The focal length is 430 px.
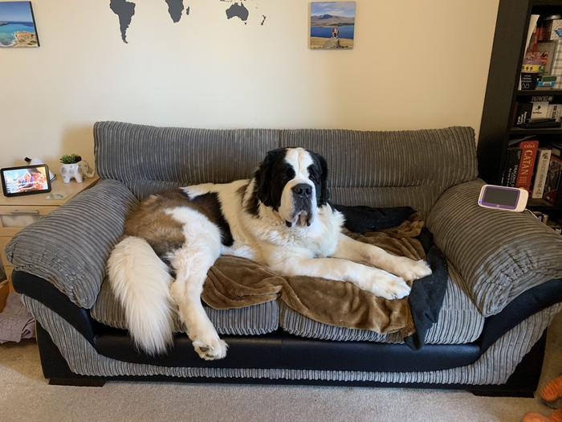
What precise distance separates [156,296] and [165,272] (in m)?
0.15

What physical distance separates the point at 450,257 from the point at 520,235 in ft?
1.07

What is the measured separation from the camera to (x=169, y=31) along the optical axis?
2.56 meters

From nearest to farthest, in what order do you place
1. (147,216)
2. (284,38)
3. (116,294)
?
1. (116,294)
2. (147,216)
3. (284,38)

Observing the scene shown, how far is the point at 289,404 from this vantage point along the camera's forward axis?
184 cm

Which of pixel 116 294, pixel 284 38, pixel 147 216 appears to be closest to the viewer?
pixel 116 294

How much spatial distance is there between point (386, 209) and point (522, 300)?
84 cm

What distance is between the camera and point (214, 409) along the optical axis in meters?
1.82

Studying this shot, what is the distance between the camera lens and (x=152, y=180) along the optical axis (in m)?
2.46

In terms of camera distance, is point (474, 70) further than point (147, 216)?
Yes

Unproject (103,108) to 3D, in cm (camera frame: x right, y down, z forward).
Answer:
(-114, -65, 275)

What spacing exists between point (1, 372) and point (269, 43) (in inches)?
87.5

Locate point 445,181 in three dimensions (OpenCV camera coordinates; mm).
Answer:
(911, -165, 2389)

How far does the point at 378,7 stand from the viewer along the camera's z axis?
249 cm

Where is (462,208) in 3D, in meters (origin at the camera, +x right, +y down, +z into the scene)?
(0.88, -0.01, 2.09)

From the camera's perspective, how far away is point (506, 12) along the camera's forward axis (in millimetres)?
2385

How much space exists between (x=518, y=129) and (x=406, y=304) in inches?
55.7

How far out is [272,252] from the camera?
199 cm

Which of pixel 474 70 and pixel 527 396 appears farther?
pixel 474 70

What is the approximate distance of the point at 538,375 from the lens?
1.82m

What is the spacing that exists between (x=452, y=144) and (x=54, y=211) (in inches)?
81.5

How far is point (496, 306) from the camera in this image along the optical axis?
168 cm

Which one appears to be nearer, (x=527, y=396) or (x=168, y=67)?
(x=527, y=396)
